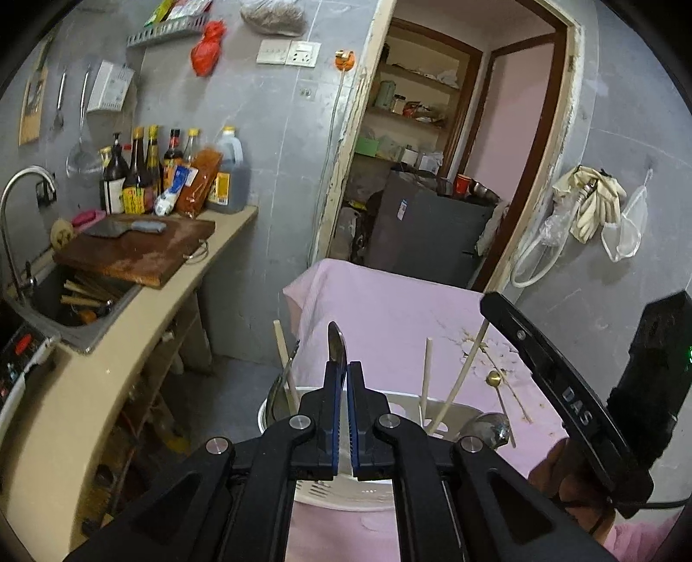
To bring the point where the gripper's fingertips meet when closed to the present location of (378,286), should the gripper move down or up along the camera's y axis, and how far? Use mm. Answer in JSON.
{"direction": "up", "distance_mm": 65}

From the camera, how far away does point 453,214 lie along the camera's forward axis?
115.4cm

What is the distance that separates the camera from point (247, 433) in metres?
0.92

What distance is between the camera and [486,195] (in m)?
1.16

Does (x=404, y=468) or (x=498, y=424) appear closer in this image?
(x=404, y=468)

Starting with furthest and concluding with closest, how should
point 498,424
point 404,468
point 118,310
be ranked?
point 118,310 > point 498,424 > point 404,468

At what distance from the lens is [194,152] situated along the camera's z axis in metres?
0.64

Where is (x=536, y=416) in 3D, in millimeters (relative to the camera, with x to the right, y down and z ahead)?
(346, 205, 345)

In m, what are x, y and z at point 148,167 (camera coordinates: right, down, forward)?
(-0.569, -0.393, 0.553)

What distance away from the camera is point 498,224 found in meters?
1.09

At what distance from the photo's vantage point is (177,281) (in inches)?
16.31

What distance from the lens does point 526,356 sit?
0.382 feet

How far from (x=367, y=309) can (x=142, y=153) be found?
2.385ft

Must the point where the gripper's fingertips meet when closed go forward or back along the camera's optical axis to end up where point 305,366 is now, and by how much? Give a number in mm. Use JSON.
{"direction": "forward", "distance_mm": 243}

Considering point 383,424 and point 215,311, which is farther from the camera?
point 215,311

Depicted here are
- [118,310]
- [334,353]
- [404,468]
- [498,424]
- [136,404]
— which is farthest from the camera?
[136,404]

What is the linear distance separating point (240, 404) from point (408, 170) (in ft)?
6.03

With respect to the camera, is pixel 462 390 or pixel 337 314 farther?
pixel 337 314

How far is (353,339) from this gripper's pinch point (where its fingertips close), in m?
0.29

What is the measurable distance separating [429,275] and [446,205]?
1.275 ft

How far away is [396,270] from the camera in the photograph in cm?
133.2

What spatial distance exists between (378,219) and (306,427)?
63.53 inches

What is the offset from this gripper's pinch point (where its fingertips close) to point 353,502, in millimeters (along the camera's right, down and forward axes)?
(10, 148, 61)

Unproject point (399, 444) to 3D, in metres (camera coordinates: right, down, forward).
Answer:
(0.017, 0.042, 0.069)

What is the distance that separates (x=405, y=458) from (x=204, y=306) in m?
1.10

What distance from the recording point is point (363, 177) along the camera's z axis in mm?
1834

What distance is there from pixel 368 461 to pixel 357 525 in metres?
0.21
